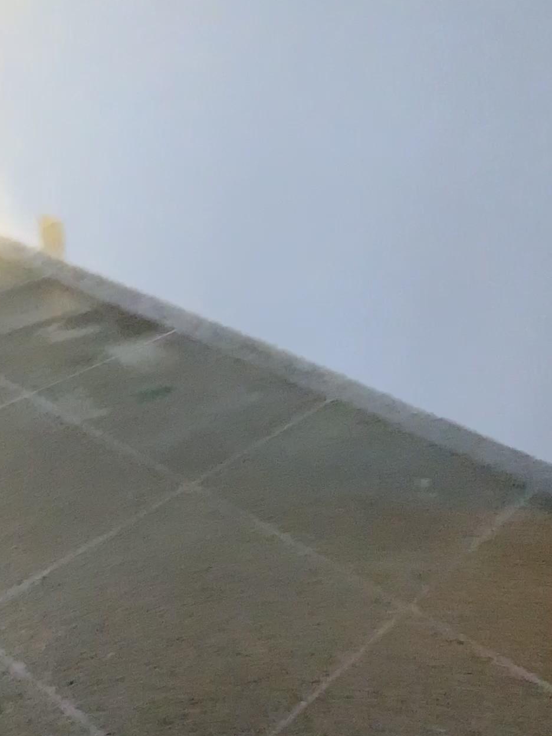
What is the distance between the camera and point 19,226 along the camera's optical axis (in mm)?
3691

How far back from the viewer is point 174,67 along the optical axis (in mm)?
2865

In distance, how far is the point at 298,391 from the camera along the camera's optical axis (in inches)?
114

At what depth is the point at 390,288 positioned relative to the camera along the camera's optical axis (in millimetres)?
2623

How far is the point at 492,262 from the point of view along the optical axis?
93.6 inches

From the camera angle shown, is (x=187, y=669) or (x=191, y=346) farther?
(x=191, y=346)

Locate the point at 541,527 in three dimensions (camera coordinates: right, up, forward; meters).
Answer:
(0.67, -0.40, 2.34)

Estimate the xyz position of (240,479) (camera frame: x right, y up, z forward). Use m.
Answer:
(-0.09, -0.30, 2.49)

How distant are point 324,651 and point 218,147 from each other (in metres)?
1.58

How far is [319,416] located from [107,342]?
2.73 feet

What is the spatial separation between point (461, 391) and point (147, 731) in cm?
128

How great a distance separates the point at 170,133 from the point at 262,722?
1.88m

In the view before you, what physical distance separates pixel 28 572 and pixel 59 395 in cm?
82

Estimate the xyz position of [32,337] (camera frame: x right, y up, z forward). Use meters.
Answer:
(-0.82, 0.10, 3.19)

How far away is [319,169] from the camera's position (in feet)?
8.65

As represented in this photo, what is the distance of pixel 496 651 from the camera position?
1949 mm

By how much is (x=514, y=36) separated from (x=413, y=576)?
1251 mm

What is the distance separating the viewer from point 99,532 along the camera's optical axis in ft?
7.46

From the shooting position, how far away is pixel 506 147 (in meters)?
2.24
